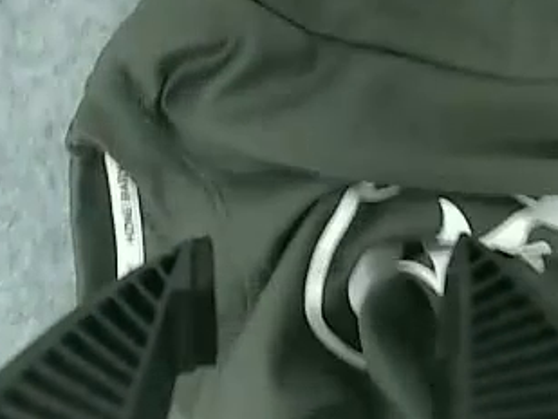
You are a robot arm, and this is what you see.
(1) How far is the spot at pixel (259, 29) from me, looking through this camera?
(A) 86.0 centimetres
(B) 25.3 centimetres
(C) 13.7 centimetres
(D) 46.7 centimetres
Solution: (B) 25.3 centimetres
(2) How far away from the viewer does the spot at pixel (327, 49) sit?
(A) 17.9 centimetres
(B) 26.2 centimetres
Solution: (B) 26.2 centimetres
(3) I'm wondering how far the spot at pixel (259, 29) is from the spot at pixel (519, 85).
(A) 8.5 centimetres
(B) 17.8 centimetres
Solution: (A) 8.5 centimetres
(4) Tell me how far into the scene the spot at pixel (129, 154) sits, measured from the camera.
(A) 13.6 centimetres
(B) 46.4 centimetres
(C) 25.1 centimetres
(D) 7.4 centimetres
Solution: (C) 25.1 centimetres
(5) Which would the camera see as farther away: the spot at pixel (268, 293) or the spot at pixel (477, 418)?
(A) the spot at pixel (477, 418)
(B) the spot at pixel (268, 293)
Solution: (B) the spot at pixel (268, 293)
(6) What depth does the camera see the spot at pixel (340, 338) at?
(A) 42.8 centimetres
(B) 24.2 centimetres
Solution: (B) 24.2 centimetres
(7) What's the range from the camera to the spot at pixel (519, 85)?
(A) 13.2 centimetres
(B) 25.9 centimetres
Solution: (B) 25.9 centimetres
